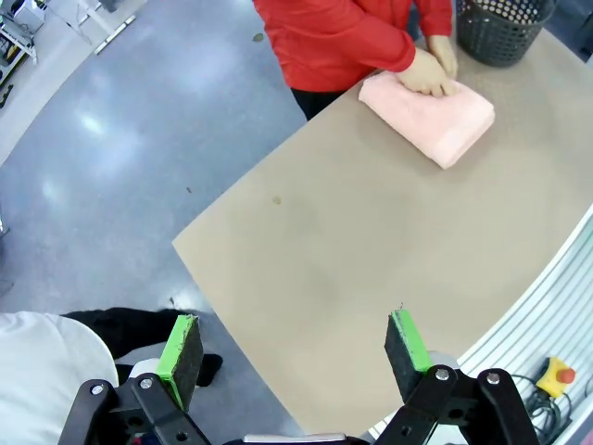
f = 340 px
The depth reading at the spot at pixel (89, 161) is 2.12 metres.
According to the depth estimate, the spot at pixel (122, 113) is 2.14 metres from the camera.
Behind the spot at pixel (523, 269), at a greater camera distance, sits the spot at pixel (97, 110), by 1.66 metres.
